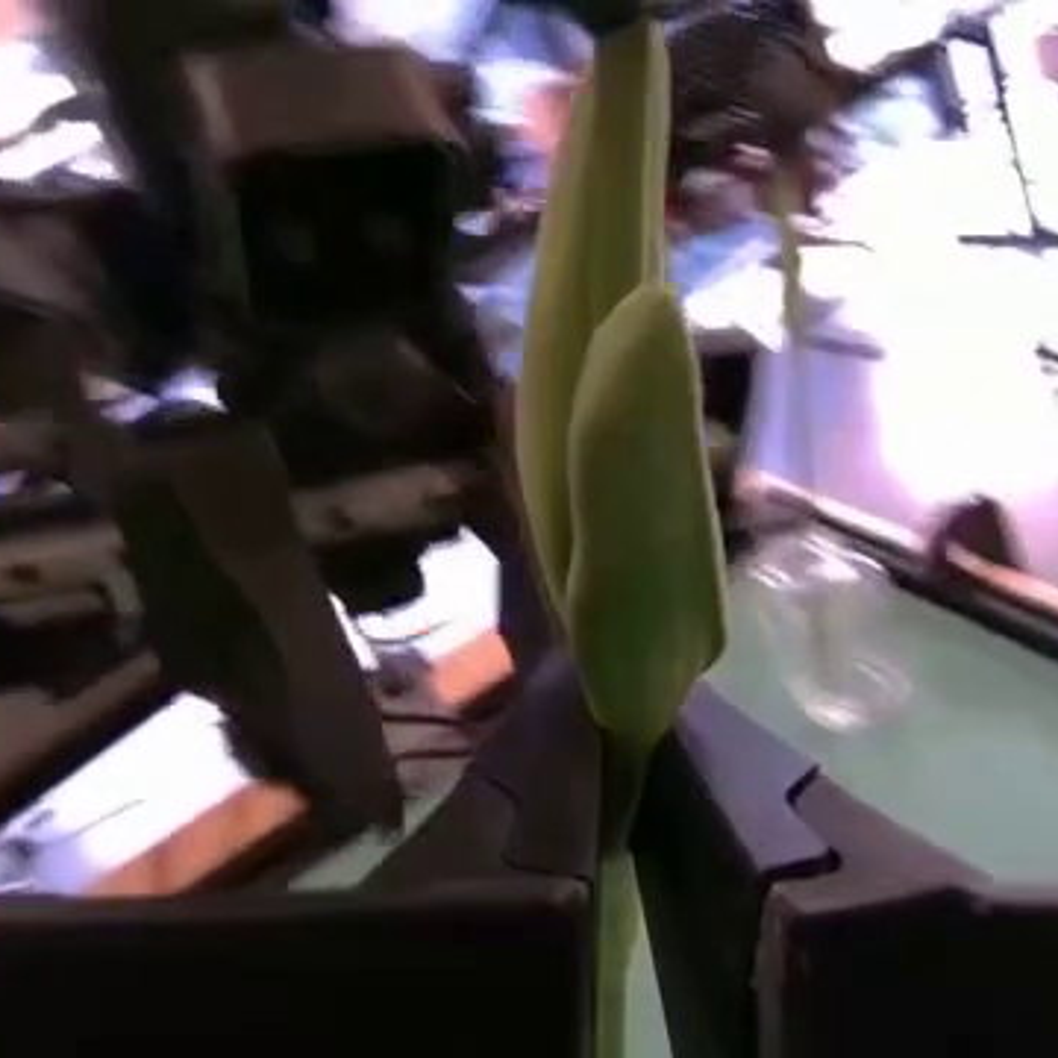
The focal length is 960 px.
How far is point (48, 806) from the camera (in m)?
0.903
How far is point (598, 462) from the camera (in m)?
0.083
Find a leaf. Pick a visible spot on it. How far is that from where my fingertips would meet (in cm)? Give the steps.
Where the fingertips would meet: at (635, 693), depth ~ 10.9 cm
Leaf: at (650, 559), depth ~ 8.4 cm
Ahead = object depth - fingertip depth = 8.4 - 10.9 = -2.5 cm
Right of the fingertips ~ -0.1 cm
Down from the fingertips ~ -1.6 cm
Straight-line distance = sqrt(ahead**2 + right**2 + down**2) = sqrt((-2.5)**2 + (-0.1)**2 + (-1.6)**2) = 3.0 cm
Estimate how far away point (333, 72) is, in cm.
18.5
